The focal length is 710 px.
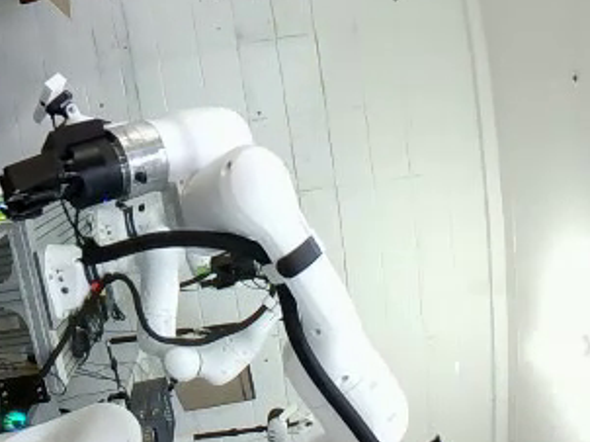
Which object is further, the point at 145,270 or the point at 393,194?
the point at 393,194

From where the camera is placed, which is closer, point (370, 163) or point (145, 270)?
point (145, 270)

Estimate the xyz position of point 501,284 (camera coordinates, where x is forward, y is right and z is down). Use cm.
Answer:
(383.3, 115.3, 33.3)

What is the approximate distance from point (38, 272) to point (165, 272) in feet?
1.208

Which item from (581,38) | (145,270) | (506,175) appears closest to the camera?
(145,270)

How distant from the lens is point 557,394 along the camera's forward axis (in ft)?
10.518

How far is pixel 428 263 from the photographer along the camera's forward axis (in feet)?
12.468

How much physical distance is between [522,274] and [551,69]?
1.088m

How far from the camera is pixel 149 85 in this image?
3.559 m

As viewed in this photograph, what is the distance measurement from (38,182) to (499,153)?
3.304 m

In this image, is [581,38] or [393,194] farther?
[393,194]

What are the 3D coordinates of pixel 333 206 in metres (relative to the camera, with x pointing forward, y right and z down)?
(3.720, 0.202, -0.078)

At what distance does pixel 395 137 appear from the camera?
3.693 meters

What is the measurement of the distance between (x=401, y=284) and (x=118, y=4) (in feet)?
6.886

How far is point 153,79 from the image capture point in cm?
355.5

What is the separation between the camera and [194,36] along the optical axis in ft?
11.616

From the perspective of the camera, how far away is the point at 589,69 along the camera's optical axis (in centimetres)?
263.4

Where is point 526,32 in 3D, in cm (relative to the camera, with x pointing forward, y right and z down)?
(311.3, 108.9, -87.5)

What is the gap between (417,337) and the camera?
12.697 ft

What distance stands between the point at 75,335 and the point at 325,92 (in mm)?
1997

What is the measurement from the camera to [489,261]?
382.2cm

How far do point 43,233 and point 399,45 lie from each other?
228.1 cm

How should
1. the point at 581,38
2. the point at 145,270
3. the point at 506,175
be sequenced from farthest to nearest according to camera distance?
the point at 506,175
the point at 581,38
the point at 145,270
